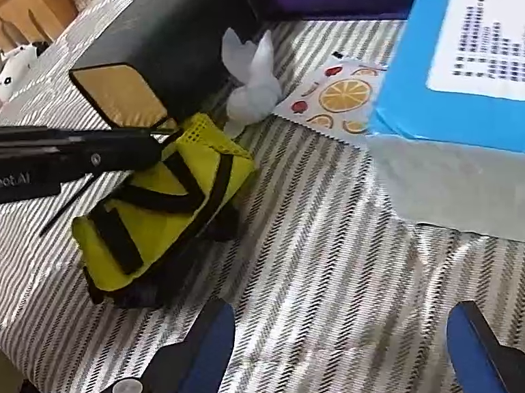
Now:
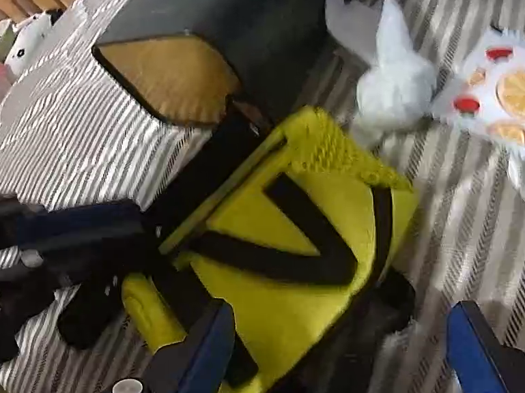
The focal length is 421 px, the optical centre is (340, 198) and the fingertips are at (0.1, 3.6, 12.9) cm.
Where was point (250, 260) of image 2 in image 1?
[150, 203]
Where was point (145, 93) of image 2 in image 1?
[104, 108]
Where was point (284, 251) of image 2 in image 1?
[168, 194]
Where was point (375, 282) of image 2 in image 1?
[214, 210]
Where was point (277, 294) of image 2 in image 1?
[160, 220]
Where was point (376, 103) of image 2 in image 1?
[237, 108]
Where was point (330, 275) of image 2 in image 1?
[188, 206]
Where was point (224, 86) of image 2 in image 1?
[155, 103]
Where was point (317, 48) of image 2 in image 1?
[216, 77]
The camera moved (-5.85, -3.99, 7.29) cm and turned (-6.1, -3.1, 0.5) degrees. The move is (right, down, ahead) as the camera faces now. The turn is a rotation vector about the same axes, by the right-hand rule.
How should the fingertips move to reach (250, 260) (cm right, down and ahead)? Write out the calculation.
Same point in image 1: (150, 203)
Lens distortion: large, but it has little effect on this depth
Corrected for the turn = (150, 203) rotated by (6.1, 3.1, -0.5) degrees = (176, 160)
Parallax in y = 160 - 260 = -100 px
Pixels from centre = 160 - 198 = -38 px
Depth = (focal length * move down - pixels from centre * move ahead) / parallax = (421 * (-3.99) - (-38) * 7.29) / (-100) = (-1679.79 - (-277.02)) / (-100) = -1402.77 / (-100) = 14.0 cm
Right of the camera = (x - centre x) * depth / focal length = (250 - 340) * 14.0 / 421 = -3.0 cm
Down from the camera = (y - centre y) * depth / focal length = (260 - 198) * 14.0 / 421 = 2.1 cm
Offset = (right, down, depth) - fingertips = (-3.0, 2.1, 14.0) - (0.1, 3.6, 12.9) = (-3.1, -1.5, 1.1) cm
Is that point where the fingertips would close? maybe
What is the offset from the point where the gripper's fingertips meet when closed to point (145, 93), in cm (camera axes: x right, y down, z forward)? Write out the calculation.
Same point in image 1: (104, 108)
Lens distortion: too large to triangulate
Depth by eye: about 17.8 cm
Right of the camera: about -9.2 cm
Down from the camera: about -4.9 cm
Offset = (right, down, depth) - fingertips = (-9.2, -4.9, 17.8) - (0.1, 3.6, 12.9) = (-9.3, -8.5, 4.9) cm
Is that point where the fingertips would close? no
